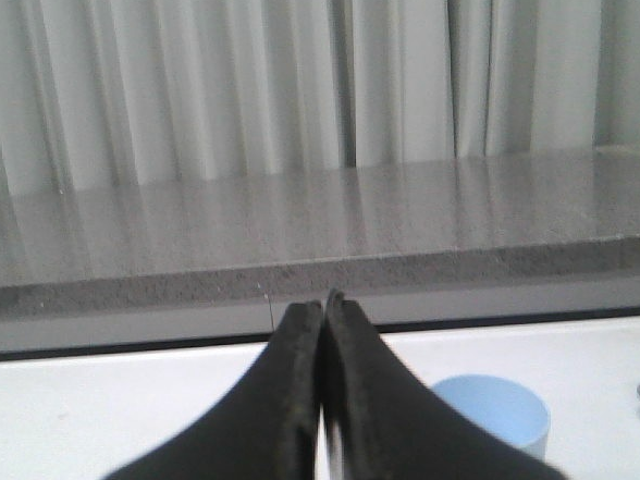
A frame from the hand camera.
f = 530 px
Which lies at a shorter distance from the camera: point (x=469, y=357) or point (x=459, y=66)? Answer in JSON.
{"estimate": "point (x=469, y=357)"}
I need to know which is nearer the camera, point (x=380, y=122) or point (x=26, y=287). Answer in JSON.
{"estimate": "point (x=26, y=287)"}
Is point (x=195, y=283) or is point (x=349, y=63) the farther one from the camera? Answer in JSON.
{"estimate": "point (x=349, y=63)"}
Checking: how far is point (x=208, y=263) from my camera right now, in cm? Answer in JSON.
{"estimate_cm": 60.0}
